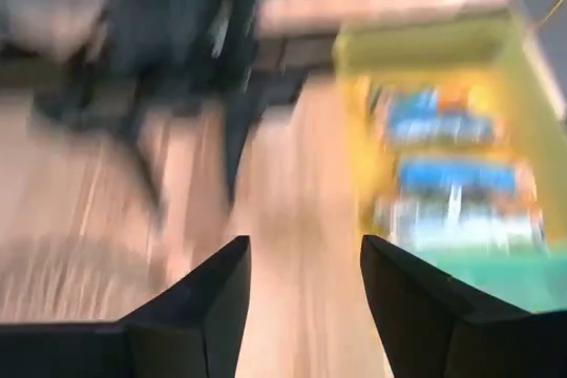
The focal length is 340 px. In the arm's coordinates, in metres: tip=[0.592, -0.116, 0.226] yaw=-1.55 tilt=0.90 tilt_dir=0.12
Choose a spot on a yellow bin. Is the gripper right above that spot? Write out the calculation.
Yellow bin: at (521, 105)
Spot straight below the gripper: (316, 338)
Gap right in the image ≈ 0.223 m
Gap up in the image ≈ 0.213 m
Image right, in the arm's axes = (cos(yaw), sin(yaw)) = (cos(-1.55), sin(-1.55)) = (0.021, -1.000)
Image up, in the arm's axes = (-sin(yaw), cos(yaw)) = (1.000, 0.021)
Move = gap right × image right + gap up × image up = 0.223 × (0.021, -1.000) + 0.213 × (1.000, 0.021) = (0.218, -0.219) m
Target = tip + move = (0.592, -0.116) + (0.218, -0.219) = (0.810, -0.335) m
Distance to move = √(0.218² + (-0.219)²) = 0.309 m
Lined up (within 0.02 m)? 0.309 ≥ 0.02, so no
